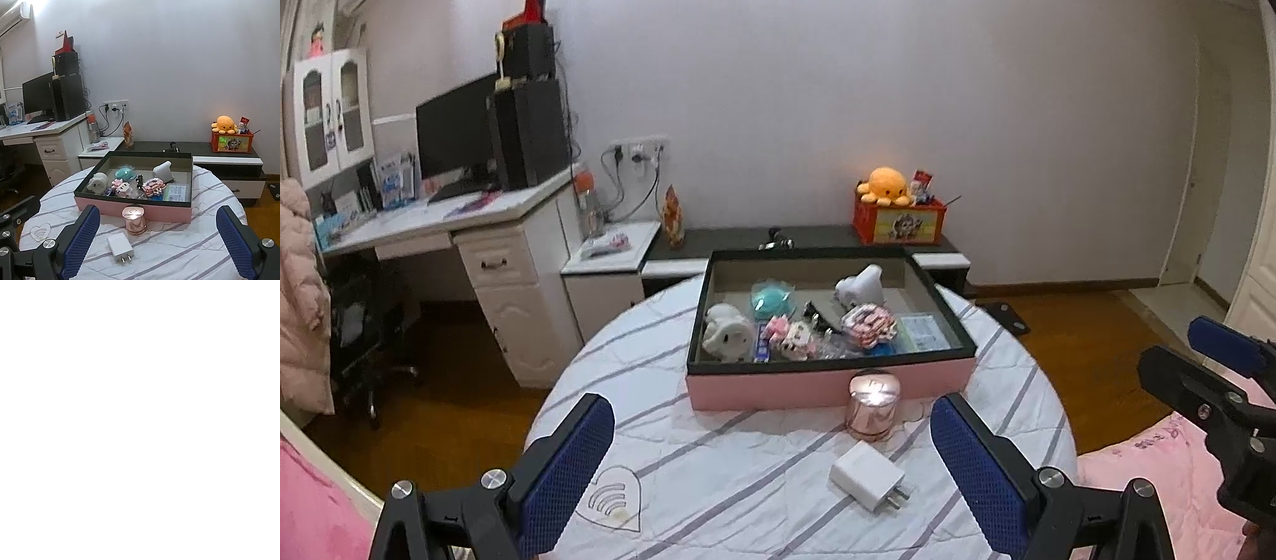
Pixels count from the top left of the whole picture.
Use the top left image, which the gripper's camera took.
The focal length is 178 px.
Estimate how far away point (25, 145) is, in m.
2.004
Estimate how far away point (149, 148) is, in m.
1.494
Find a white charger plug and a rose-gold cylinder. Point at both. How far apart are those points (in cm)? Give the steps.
White charger plug: at (119, 246), depth ≈ 30.3 cm
Rose-gold cylinder: at (134, 220), depth ≈ 33.2 cm
Difference in the image plane ≈ 5.1 cm
Depth difference = 33.2 − 30.3 = 2.9 cm
Straight-line distance = √(difference in the image plane² + depth difference²) = √(5.1² + 2.9²) = 5.9 cm
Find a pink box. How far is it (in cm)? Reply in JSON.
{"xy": [108, 206], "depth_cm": 38.9}
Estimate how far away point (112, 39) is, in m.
1.251
